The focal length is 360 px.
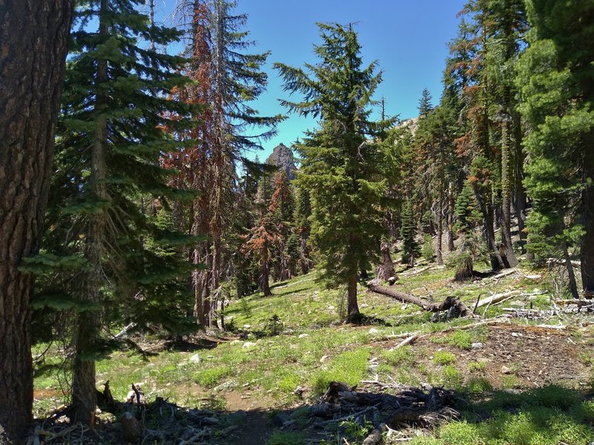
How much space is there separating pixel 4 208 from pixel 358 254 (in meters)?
11.4

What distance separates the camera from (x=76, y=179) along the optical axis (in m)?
5.14

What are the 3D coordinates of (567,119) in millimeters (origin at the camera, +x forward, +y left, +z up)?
(8883, -6625, 2517)

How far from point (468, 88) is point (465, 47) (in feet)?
6.63

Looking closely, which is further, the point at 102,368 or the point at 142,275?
the point at 102,368

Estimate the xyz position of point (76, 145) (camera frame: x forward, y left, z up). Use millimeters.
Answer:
(5152, 3126, 1091)

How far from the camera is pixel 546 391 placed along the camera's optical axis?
17.1 ft

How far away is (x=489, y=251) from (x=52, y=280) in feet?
73.3

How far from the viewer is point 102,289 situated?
5.07 metres

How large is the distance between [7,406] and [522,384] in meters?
7.33

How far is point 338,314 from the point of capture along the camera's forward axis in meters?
18.8

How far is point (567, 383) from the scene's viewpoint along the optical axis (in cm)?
587

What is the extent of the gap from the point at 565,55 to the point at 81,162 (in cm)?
1141

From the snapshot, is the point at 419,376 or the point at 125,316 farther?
the point at 419,376

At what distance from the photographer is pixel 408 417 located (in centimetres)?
489

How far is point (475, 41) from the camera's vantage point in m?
18.2

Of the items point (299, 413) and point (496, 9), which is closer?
point (299, 413)

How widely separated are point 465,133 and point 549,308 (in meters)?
16.1

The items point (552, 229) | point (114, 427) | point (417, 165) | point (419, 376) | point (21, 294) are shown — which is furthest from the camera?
point (417, 165)

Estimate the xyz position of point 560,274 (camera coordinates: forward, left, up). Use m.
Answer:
(11.67, -8.47, -1.68)

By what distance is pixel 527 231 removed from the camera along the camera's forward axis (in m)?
15.1

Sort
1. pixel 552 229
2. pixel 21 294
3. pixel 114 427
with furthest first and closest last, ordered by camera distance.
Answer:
1. pixel 552 229
2. pixel 114 427
3. pixel 21 294

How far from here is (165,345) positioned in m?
13.9
